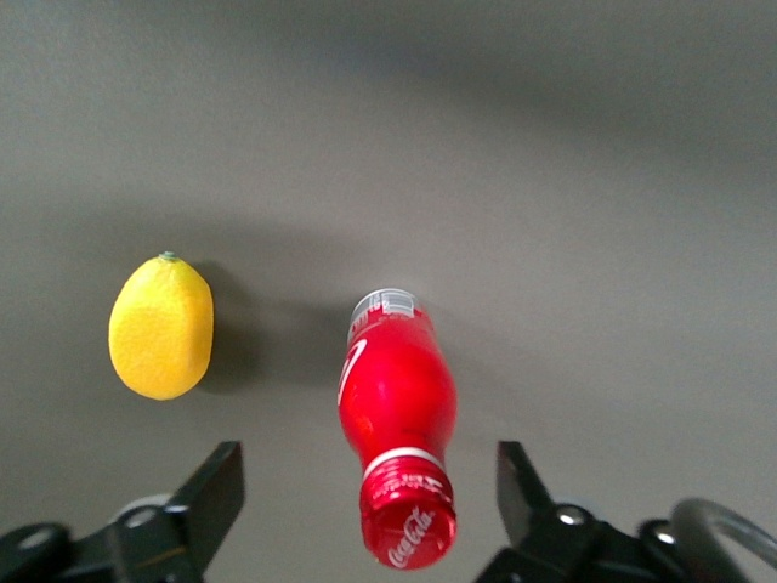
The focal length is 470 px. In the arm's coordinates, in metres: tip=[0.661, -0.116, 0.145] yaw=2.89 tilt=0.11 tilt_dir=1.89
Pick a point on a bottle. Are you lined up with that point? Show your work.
Bottle: at (397, 389)
Where the gripper would land: (364, 452)
Offset right in the image ≈ 0.012 m
Offset up in the image ≈ 0.014 m
Image right, in the arm's axes = (cos(yaw), sin(yaw)) = (cos(2.89), sin(2.89)) = (-0.969, 0.249)
Image up, in the arm's axes = (-sin(yaw), cos(yaw)) = (-0.249, -0.969)
Move = offset right × image right + offset up × image up = 0.012 × (-0.969, 0.249) + 0.014 × (-0.249, -0.969) = (-0.015, -0.011) m
New position = tip + move = (0.661, -0.116) + (-0.015, -0.011) = (0.646, -0.127) m
Distance to move = √((-0.015)² + (-0.011)²) = 0.019 m
Lined up (within 0.02 m)? 0.019 < 0.02, so yes
